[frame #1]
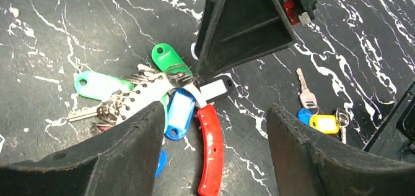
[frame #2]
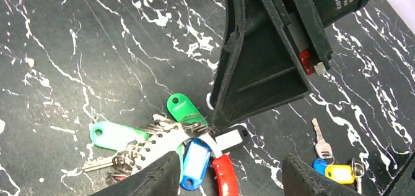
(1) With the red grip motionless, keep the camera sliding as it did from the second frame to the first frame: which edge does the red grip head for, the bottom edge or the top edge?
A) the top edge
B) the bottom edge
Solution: A
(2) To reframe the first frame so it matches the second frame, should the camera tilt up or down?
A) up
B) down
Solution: A
